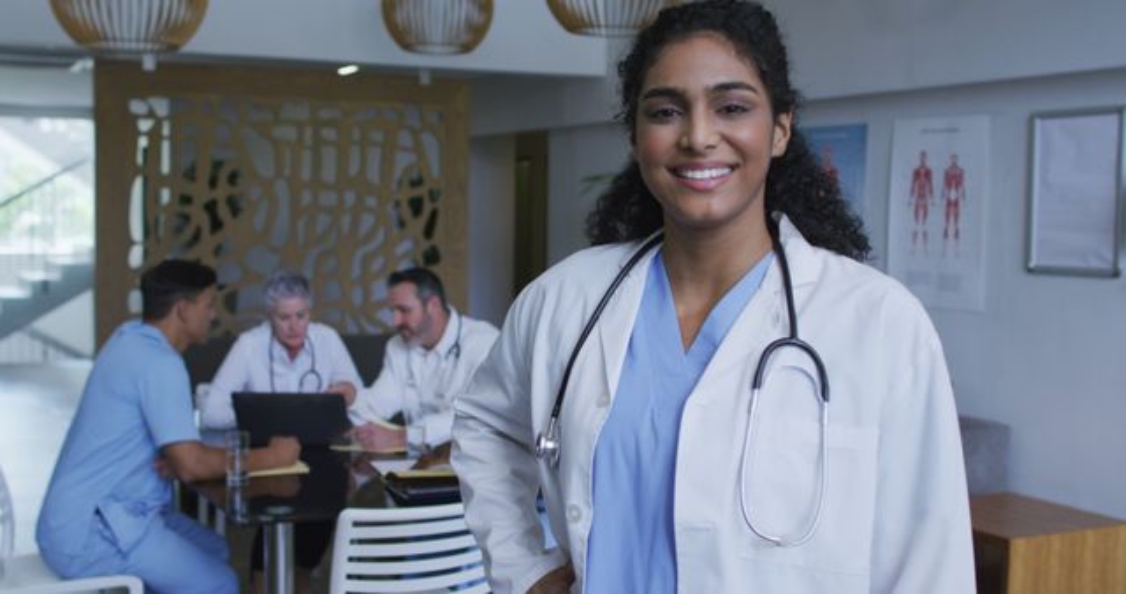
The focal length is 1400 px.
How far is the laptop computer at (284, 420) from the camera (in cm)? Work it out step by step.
Edge pixels: (235, 419), (349, 419)
Physical size ≈ 36.5 cm
Size in pixels = 349 - 235 = 114 px
Depth = focal length · physical size / size in pixels = 1400 · 36.5 / 114 = 448.2 cm
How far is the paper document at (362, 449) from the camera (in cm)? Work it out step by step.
Edge pixels: (329, 447), (406, 451)
Physical size ≈ 24.8 cm
Size in pixels = √((406 - 329)² + (451 - 447)²) = 77 px
Depth = focal length · physical size / size in pixels = 1400 · 24.8 / 77 = 450.9 cm
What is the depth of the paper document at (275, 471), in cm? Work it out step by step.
Edge pixels: (248, 472), (310, 468)
Physical size ≈ 18.0 cm
Size in pixels = √((310 - 248)² + (472 - 468)²) = 62 px
Depth = focal length · physical size / size in pixels = 1400 · 18.0 / 62 = 406.5 cm
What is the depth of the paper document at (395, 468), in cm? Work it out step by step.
Edge pixels: (369, 464), (415, 462)
Physical size ≈ 13.9 cm
Size in pixels = √((415 - 369)² + (464 - 462)²) = 46 px
Depth = focal length · physical size / size in pixels = 1400 · 13.9 / 46 = 423.0 cm
